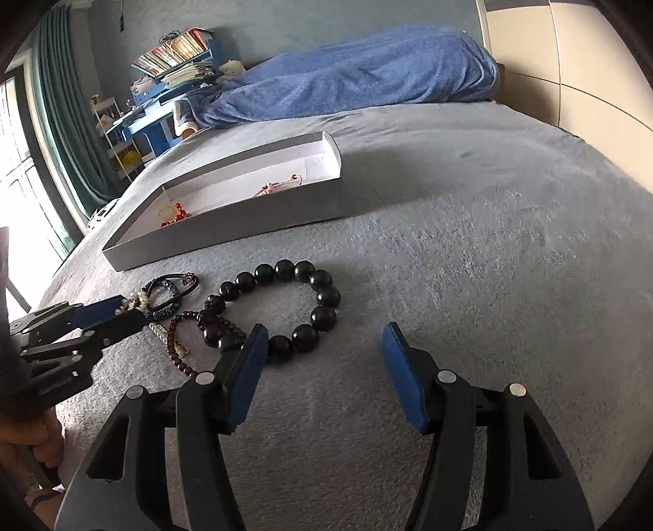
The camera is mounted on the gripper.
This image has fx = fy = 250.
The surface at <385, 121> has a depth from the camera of 487mm.
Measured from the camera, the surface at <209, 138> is 798mm away.
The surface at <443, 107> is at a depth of 603mm.
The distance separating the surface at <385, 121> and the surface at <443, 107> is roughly 314mm.
